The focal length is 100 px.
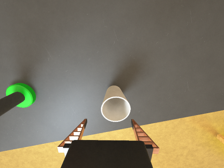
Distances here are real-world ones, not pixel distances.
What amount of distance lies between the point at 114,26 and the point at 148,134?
1439 millimetres

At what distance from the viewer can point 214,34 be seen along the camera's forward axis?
0.317 metres

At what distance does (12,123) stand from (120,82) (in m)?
0.475

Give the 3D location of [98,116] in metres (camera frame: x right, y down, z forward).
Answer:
(-0.056, 0.133, 0.404)

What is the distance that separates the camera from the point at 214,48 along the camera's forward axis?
0.330 m

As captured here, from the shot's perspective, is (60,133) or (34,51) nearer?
(34,51)

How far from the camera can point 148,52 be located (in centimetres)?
32.8

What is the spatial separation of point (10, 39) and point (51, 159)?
1.847 meters

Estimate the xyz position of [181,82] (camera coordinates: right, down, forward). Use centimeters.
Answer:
(24.8, -0.6, 36.5)

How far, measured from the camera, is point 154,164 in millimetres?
1566

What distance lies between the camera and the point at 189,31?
0.312m

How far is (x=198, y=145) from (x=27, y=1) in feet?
7.138

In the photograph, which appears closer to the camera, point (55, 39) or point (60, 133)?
point (55, 39)

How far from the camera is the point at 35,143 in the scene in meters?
0.444

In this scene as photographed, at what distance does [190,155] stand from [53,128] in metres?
2.001

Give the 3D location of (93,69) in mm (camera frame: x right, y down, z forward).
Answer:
(-63, -48, 341)

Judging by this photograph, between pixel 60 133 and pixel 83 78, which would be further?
pixel 60 133

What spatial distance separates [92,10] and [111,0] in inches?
2.28

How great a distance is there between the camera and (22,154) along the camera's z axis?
1433 millimetres

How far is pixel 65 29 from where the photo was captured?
0.299m

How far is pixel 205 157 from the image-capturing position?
1.541 meters
